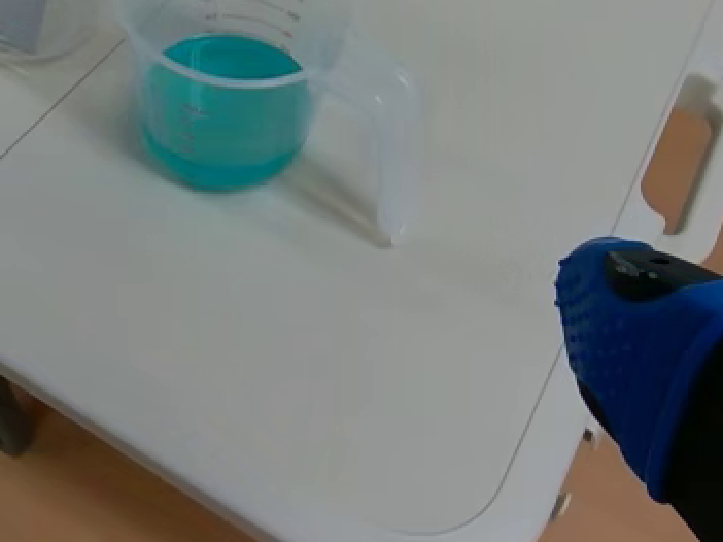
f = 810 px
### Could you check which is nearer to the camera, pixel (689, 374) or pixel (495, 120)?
Pixel (689, 374).

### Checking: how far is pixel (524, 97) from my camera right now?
42.3 cm.

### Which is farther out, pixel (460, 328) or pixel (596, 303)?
Pixel (460, 328).

